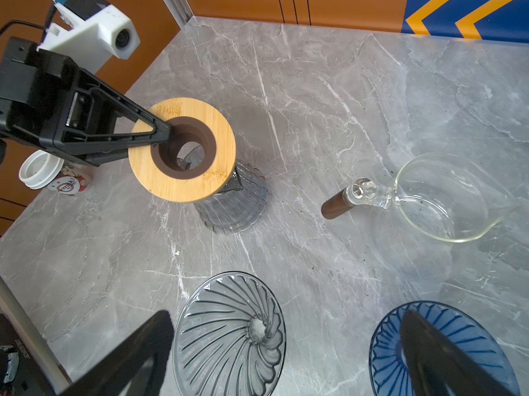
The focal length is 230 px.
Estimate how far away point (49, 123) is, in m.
0.179
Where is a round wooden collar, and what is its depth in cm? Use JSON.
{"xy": [202, 125], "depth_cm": 23.0}
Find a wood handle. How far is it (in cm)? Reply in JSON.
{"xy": [336, 206], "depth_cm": 24.2}
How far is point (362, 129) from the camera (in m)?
0.357
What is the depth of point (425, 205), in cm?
28.8
